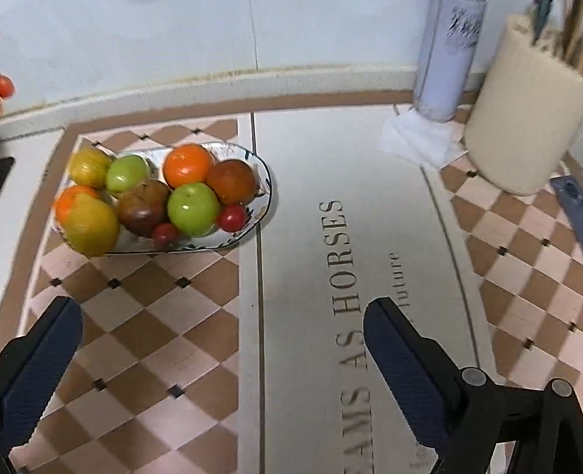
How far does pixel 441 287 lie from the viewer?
374 mm

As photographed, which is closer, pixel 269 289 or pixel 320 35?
pixel 269 289

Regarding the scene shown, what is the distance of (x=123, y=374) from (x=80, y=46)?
454mm

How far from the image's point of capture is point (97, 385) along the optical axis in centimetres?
31.0

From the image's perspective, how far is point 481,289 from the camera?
0.370 m

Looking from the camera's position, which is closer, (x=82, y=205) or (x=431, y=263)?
(x=82, y=205)

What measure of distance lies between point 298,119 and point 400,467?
1.511 feet

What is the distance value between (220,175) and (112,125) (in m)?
0.271

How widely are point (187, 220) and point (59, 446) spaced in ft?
0.932

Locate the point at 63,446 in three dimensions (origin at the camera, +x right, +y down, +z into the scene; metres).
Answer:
(-0.218, 0.227, 0.269)

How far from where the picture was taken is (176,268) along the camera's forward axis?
384mm

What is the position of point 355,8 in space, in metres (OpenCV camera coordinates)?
(0.104, -0.312, 0.426)

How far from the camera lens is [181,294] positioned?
0.369m

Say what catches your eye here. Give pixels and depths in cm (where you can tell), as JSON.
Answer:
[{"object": "spray can", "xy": [450, 36], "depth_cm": 38.6}, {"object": "beige utensil holder", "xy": [526, 107]}, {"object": "oval white plate", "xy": [263, 205], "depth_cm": 39.8}]

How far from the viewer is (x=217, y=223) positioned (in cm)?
38.5

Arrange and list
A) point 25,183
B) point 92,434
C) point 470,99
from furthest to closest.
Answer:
point 470,99
point 25,183
point 92,434

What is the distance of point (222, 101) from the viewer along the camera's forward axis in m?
0.527

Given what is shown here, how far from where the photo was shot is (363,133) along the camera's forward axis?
1.614 feet
